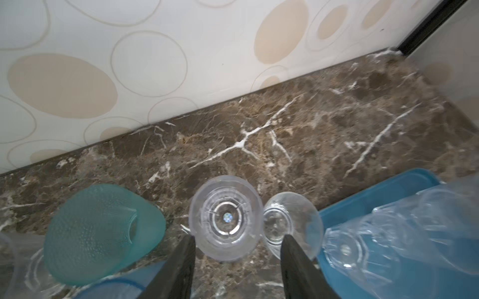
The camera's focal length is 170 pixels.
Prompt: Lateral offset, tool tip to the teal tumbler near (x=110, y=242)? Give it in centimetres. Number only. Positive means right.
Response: -12

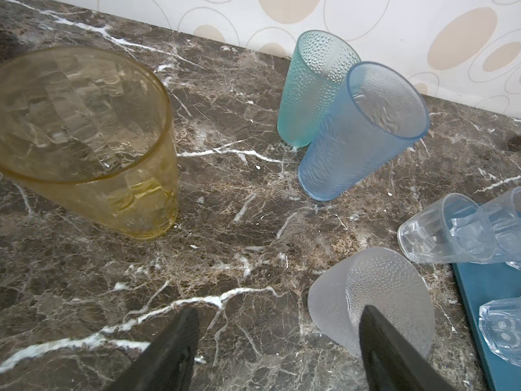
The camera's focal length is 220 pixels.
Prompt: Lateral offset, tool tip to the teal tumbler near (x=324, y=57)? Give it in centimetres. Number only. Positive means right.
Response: 6

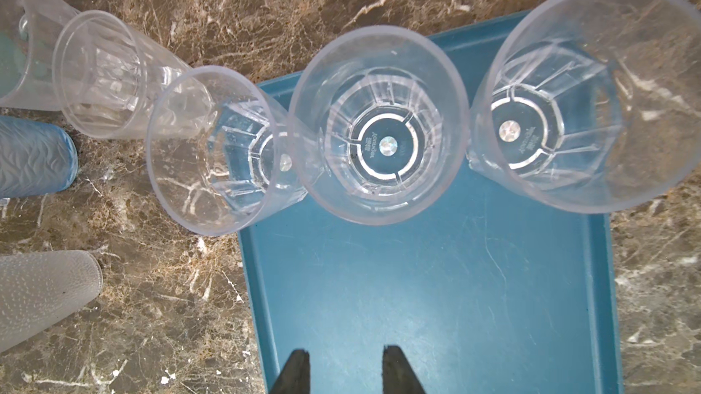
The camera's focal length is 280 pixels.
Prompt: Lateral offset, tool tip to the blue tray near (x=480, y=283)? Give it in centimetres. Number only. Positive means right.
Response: 10

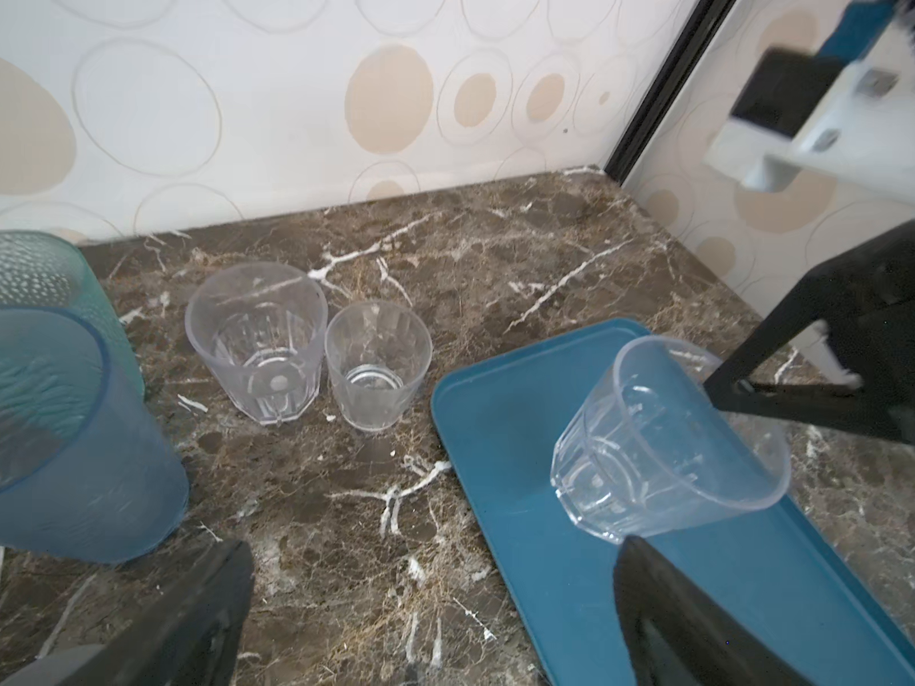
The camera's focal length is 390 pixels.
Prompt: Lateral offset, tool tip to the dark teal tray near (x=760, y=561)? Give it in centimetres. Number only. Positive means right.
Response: 26

